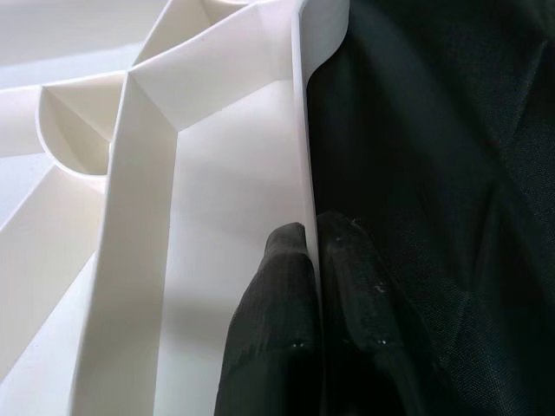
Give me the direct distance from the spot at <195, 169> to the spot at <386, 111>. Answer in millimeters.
Close to 75mm.
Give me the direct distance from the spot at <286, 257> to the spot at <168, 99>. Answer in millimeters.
Close to 101mm.
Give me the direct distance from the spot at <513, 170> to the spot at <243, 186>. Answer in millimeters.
Close to 87mm.
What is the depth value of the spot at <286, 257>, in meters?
Depth: 0.070m.
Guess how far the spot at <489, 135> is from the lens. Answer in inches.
About 4.3in from the camera.
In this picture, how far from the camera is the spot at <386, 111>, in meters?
It's roughly 0.124m from the lens.
